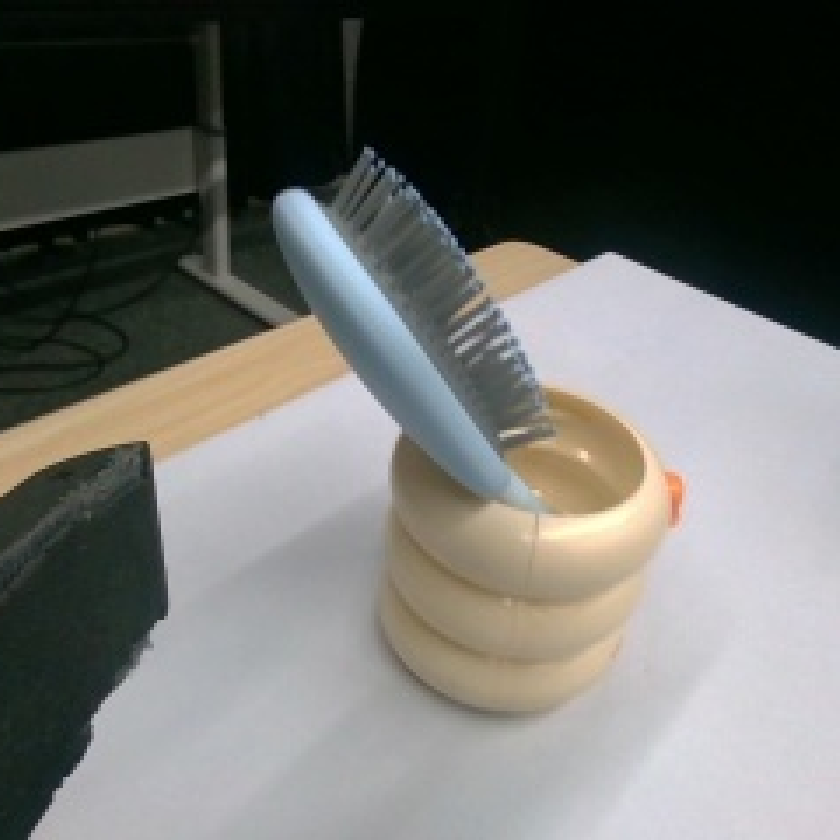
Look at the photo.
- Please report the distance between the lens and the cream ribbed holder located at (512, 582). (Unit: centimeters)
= 24.9
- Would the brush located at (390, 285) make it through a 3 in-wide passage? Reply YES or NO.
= YES
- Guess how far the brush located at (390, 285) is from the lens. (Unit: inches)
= 7.2
